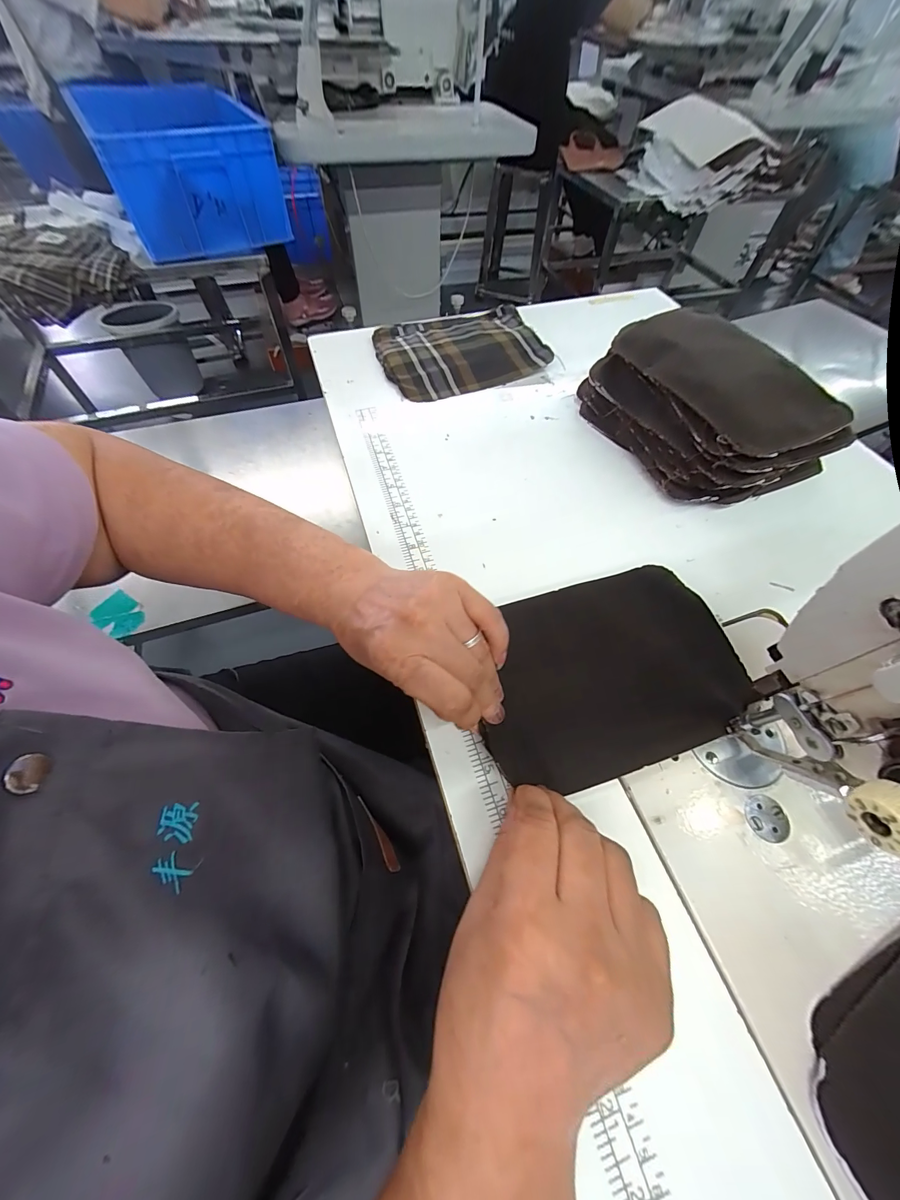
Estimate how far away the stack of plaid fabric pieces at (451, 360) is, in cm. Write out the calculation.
Opposite edges: (384, 374), (547, 345)
True size ≈ 20.7 cm
Apparent size = √((547 - 384)² + (374 - 345)²) = 166 px
Focal length ≈ 380 px
Distance from the camera = focal length × true size / apparent size = 380 × 20.7 / 166 = 47.4 cm
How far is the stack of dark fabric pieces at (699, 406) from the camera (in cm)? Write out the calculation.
Opposite edges: (625, 326), (813, 477)
True size ≈ 23.3 cm
Apparent size = √((813 - 625)² + (477 - 326)²) = 241 px
Distance from the camera = focal length × true size / apparent size = 380 × 23.3 / 241 = 36.7 cm
